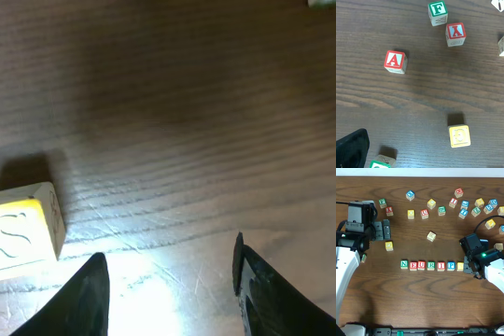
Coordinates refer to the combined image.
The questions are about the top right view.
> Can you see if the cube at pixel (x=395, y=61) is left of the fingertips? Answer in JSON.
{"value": true}
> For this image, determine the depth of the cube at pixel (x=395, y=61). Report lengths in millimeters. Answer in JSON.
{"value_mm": 249}
